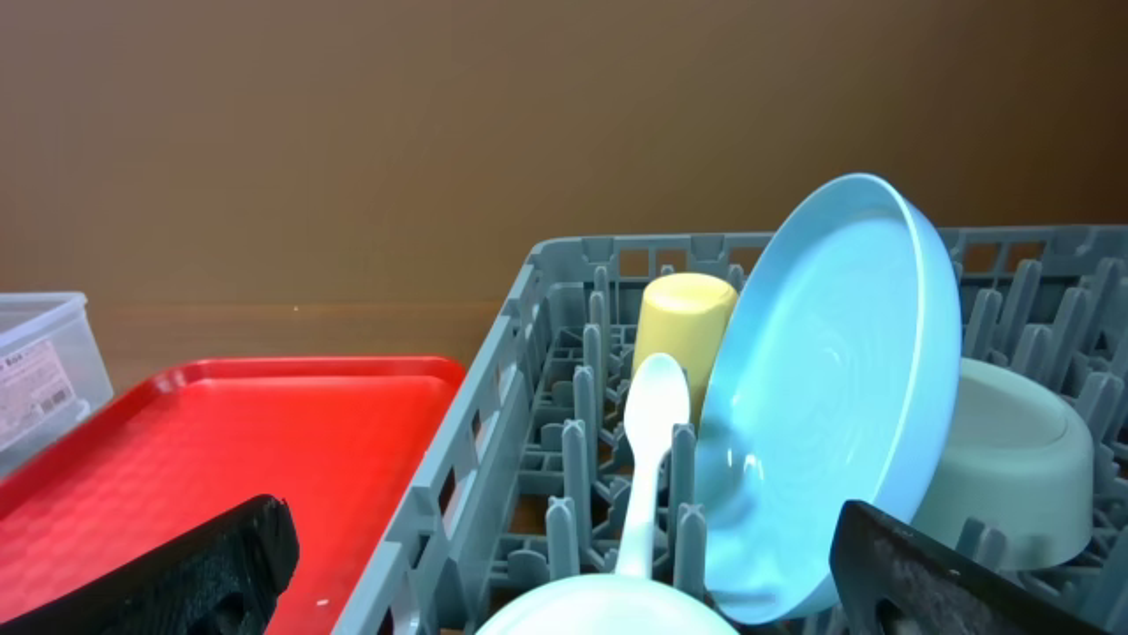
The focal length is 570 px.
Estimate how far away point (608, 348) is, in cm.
46.7
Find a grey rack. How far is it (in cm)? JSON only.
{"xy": [531, 441], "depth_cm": 38.2}
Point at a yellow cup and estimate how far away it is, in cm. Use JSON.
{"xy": [688, 298], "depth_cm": 32.5}
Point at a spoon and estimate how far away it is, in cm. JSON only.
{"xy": [656, 413], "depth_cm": 28.3}
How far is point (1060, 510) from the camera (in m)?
0.223
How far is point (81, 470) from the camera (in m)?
0.412
